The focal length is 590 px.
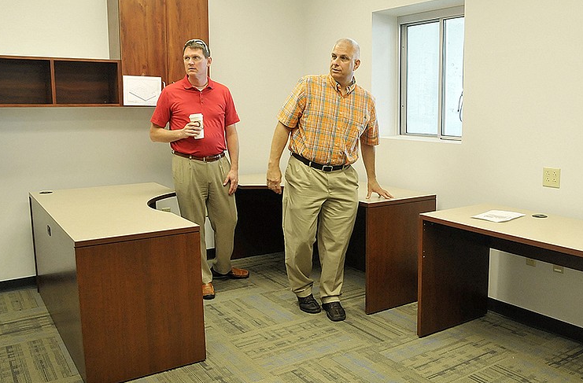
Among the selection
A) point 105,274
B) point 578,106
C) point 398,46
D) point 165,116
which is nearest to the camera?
point 105,274

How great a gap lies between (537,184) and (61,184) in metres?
3.08

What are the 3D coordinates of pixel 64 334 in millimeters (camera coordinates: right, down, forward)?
(-1175, 740, 3029)

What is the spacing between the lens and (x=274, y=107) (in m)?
4.89

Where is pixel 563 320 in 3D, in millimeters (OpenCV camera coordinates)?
(1464, 694, 3185)

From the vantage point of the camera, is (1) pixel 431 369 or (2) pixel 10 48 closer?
(1) pixel 431 369

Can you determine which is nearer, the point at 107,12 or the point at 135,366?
the point at 135,366

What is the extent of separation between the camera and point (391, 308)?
358 centimetres

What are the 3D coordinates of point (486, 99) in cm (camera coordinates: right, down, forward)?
(114, -54, 346)

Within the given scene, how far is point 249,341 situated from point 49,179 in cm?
193

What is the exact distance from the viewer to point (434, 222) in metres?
3.03

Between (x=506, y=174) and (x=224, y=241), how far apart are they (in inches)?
73.3

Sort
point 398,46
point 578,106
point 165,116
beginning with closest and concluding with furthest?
1. point 578,106
2. point 165,116
3. point 398,46

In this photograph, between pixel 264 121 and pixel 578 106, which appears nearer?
pixel 578 106

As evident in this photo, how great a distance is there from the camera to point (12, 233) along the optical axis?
4.00m

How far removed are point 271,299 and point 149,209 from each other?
3.56ft

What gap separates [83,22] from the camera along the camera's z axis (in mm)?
4018

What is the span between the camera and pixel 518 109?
3.29 meters

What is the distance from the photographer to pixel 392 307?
3.59 m

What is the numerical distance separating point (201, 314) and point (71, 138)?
195 centimetres

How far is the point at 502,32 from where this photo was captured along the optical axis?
3.32 metres

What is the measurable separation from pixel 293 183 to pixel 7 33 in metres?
2.13

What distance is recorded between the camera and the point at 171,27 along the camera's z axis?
403 centimetres
